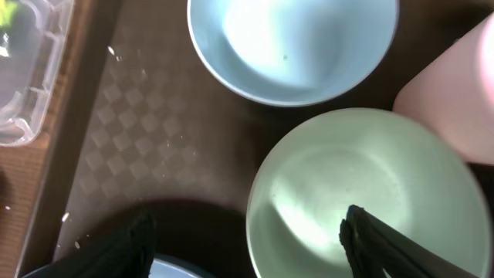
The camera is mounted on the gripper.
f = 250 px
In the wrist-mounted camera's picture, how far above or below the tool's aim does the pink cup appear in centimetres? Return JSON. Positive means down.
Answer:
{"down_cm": -4}
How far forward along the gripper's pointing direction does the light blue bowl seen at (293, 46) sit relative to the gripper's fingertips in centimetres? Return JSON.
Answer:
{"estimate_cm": 12}
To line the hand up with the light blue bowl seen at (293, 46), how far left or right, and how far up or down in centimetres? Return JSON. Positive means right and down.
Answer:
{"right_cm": 4, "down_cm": -6}
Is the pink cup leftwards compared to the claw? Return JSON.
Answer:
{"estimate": false}
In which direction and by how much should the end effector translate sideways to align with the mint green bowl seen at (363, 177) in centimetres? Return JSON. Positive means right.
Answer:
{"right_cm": 8}
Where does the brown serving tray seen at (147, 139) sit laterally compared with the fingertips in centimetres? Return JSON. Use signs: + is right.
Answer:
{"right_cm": -7}
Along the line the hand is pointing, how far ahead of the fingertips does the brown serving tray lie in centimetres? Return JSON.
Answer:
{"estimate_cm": 10}
